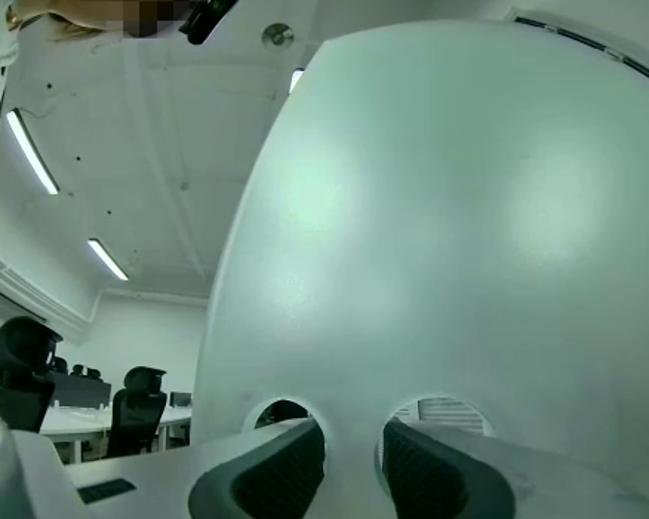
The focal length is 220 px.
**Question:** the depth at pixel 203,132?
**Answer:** Roughly 230.0 cm.

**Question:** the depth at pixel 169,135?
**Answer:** Roughly 227.3 cm.

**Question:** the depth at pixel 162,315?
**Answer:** Roughly 398.7 cm.

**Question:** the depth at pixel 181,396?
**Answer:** Roughly 257.6 cm.

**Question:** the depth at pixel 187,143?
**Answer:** Roughly 236.1 cm.

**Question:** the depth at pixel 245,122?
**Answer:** Roughly 224.2 cm.

